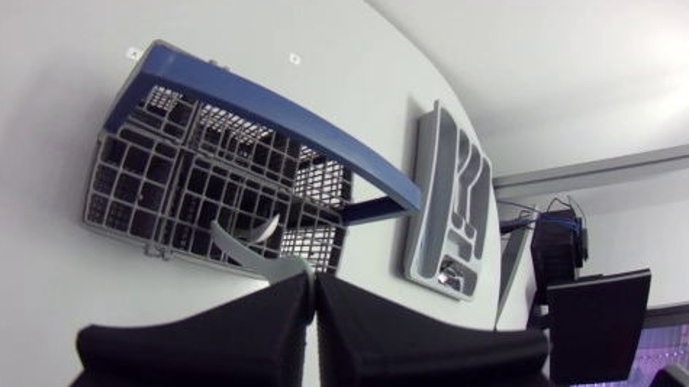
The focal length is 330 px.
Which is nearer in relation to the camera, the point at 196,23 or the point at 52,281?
the point at 52,281

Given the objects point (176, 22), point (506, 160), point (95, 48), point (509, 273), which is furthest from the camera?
point (506, 160)

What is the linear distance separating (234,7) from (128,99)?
0.333 meters

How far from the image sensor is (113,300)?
0.246 m

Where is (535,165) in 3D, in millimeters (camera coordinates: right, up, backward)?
(808, 115, -1213)

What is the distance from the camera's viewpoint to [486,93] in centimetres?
88.8

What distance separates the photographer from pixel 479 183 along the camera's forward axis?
79.7 centimetres

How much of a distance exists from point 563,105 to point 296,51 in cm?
85.2

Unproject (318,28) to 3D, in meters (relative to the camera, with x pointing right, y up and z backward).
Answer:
(-0.039, 0.278, -0.503)

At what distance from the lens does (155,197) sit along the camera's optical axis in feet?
0.636

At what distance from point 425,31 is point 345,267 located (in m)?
0.588

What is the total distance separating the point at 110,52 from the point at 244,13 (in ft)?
0.664

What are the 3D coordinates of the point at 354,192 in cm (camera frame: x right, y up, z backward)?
(1.6, 0.2, -50.1)

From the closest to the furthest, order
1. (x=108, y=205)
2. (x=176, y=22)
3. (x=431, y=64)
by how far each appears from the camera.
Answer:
(x=108, y=205) → (x=176, y=22) → (x=431, y=64)

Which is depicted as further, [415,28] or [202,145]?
[415,28]

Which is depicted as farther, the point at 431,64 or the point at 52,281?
the point at 431,64

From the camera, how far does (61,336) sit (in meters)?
0.198

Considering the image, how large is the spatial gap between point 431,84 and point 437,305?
506 millimetres

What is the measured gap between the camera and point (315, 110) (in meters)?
0.467

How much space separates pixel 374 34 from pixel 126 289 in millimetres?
621

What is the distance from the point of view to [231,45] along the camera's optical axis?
1.248 feet

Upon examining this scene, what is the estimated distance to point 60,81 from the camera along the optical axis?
225mm

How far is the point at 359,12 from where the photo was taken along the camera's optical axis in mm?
596
